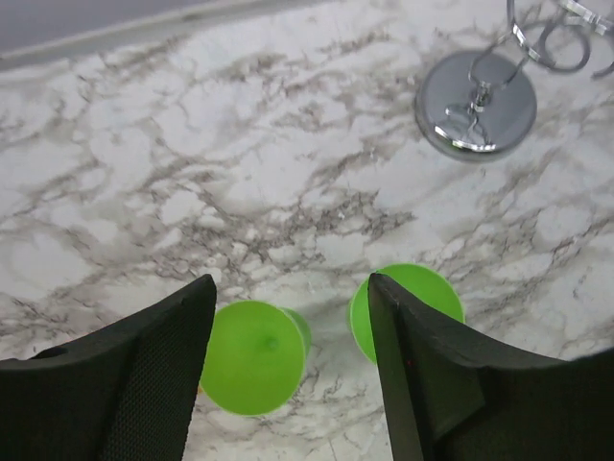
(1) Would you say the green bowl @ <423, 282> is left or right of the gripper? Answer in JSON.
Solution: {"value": "right"}
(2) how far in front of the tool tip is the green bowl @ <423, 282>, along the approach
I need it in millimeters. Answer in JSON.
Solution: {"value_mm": 72}
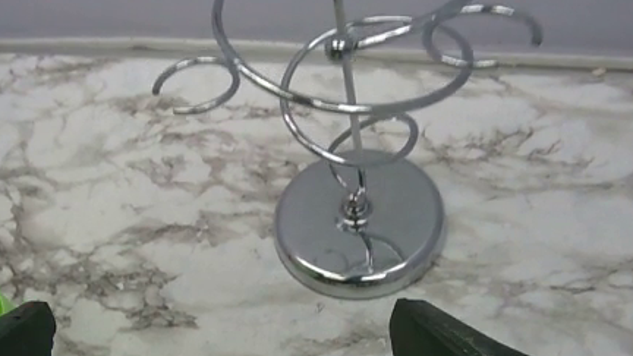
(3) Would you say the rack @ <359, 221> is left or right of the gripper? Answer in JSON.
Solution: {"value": "right"}
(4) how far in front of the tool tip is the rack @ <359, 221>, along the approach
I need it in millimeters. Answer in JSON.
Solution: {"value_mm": 236}
